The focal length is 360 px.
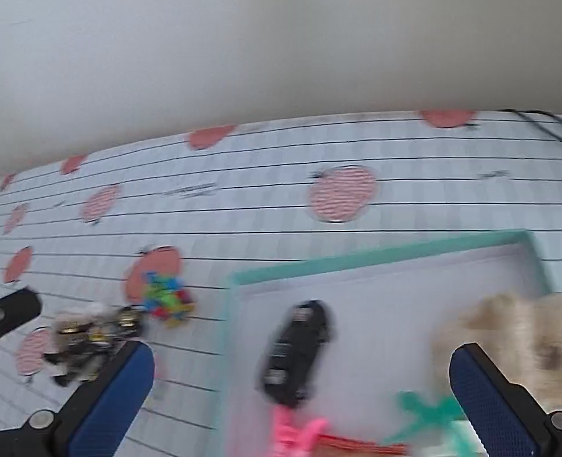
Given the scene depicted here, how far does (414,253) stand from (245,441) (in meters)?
0.18

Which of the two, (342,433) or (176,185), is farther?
(176,185)

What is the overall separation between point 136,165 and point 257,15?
0.26 meters

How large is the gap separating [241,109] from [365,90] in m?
0.18

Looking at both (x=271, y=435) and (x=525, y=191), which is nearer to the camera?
(x=271, y=435)

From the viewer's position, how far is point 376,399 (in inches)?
8.17

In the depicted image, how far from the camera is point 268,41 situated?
40.4cm

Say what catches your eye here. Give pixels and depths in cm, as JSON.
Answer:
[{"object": "tray", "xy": [235, 295], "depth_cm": 27.0}, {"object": "black clip", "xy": [299, 353], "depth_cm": 21.9}, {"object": "fluffy cream scrunchie", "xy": [537, 347], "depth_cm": 15.9}, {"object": "green bow", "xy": [433, 413], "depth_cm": 16.6}]

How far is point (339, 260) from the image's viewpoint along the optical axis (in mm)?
255

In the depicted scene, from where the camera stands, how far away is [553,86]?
0.33 m

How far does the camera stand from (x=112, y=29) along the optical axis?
0.42 metres

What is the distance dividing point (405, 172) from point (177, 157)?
28.5cm

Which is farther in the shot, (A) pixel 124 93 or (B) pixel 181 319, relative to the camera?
(A) pixel 124 93

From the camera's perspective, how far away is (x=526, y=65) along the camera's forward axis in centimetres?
32.3

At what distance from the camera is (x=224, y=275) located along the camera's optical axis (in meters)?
0.31

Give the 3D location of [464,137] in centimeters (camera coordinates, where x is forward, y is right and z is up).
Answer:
(32.6, 18.7, 9.5)

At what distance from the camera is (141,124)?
0.56m

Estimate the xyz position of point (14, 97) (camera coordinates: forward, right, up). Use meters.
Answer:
(0.558, -0.561, 0.278)
